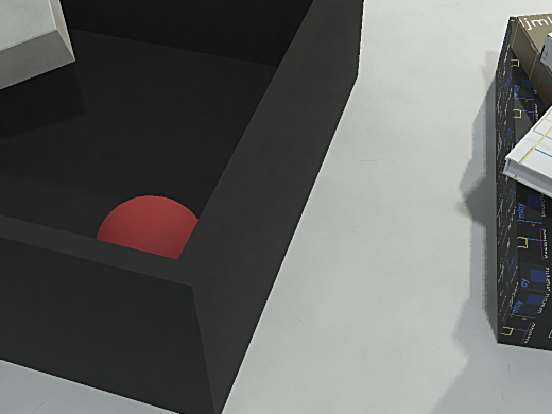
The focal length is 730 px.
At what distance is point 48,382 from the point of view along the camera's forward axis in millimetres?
389

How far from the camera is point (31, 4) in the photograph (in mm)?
432

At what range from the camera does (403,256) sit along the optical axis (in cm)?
44.2

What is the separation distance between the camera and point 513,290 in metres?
0.374

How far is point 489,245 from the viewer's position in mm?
446

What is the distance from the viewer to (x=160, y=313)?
30.5 cm

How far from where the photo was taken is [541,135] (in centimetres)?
38.6

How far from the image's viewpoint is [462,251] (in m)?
0.443

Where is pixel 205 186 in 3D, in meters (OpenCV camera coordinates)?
(-0.047, -0.014, 0.481)

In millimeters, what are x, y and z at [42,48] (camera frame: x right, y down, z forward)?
(-135, -92, 425)

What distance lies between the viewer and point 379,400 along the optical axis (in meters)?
0.378
